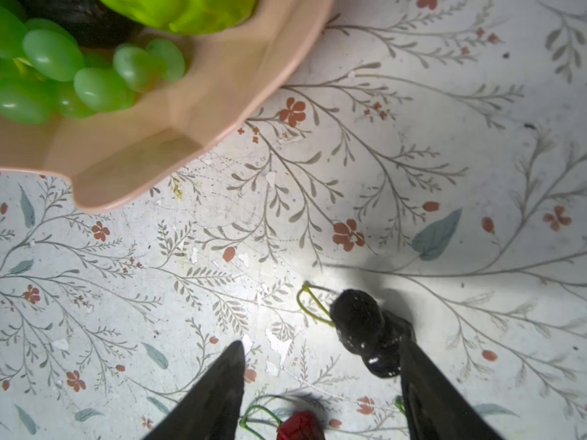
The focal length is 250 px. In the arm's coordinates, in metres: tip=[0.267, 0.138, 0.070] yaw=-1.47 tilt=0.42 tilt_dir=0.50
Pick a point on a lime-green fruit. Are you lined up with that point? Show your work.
Lime-green fruit: at (188, 17)
Going straight down, the gripper lands at: (332, 314)
Gap right in the image ~ -0.052 m
Gap up in the image ~ 0.122 m
Image right, in the arm's axes = (cos(yaw), sin(yaw)) = (cos(-1.47), sin(-1.47)) = (0.101, -0.995)
Image up, in the arm's axes = (-sin(yaw), cos(yaw)) = (0.995, 0.101)
Move = gap right * image right + gap up * image up = -0.052 * (0.101, -0.995) + 0.122 * (0.995, 0.101) = (0.116, 0.064) m
New position = tip + move = (0.267, 0.138) + (0.116, 0.064) = (0.383, 0.202) m
Length of the move = sqrt(0.116**2 + 0.064**2) = 0.132 m
Lined up (within 0.02 m)? 0.132 >= 0.02, so no
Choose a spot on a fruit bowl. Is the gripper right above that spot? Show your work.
Fruit bowl: at (115, 151)
Going straight down, the gripper lands at: (332, 314)
Gap right in the image ~ -0.106 m
Gap up in the image ~ 0.077 m
Image right, in the arm's axes = (cos(yaw), sin(yaw)) = (cos(-1.47), sin(-1.47)) = (0.101, -0.995)
Image up, in the arm's axes = (-sin(yaw), cos(yaw)) = (0.995, 0.101)
Move = gap right * image right + gap up * image up = -0.106 * (0.101, -0.995) + 0.077 * (0.995, 0.101) = (0.066, 0.113) m
New position = tip + move = (0.267, 0.138) + (0.066, 0.113) = (0.333, 0.251) m
Length of the move = sqrt(0.066**2 + 0.113**2) = 0.131 m
Lined up (within 0.02 m)? 0.131 >= 0.02, so no
